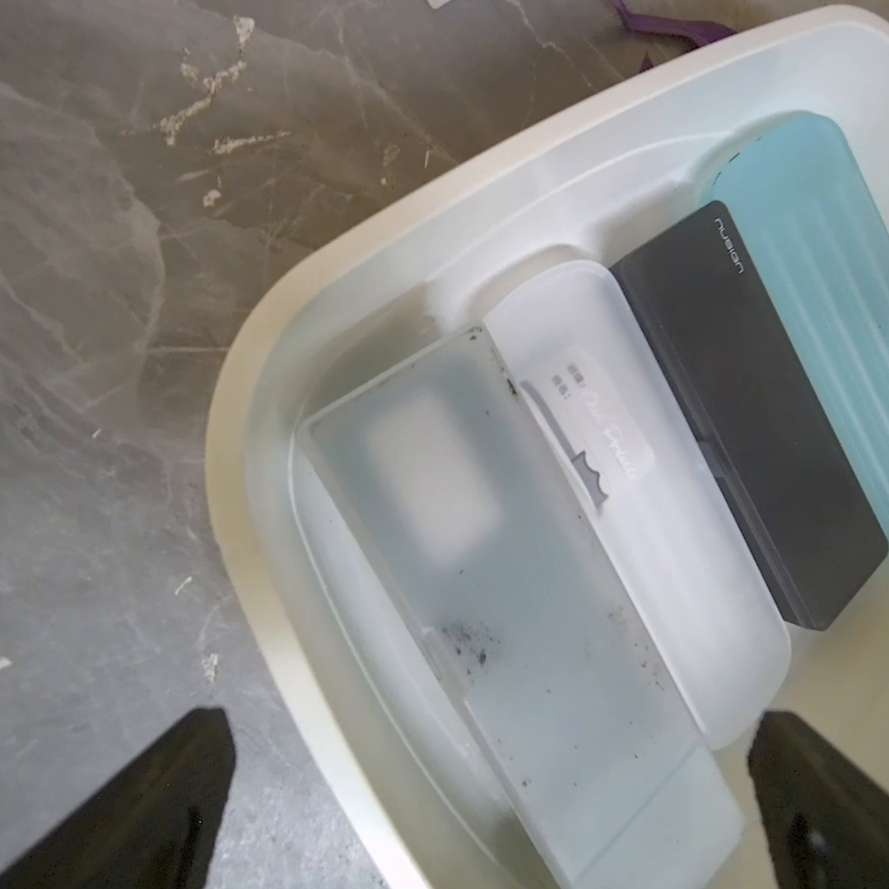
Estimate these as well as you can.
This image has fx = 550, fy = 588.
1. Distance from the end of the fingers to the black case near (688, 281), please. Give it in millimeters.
Around 224 millimeters, I'd say.
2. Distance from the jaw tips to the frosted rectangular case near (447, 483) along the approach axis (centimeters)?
9.2 centimeters from the fingertips.
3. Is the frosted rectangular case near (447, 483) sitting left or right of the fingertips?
Left, I think.
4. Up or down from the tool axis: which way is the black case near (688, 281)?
Move the gripper up.
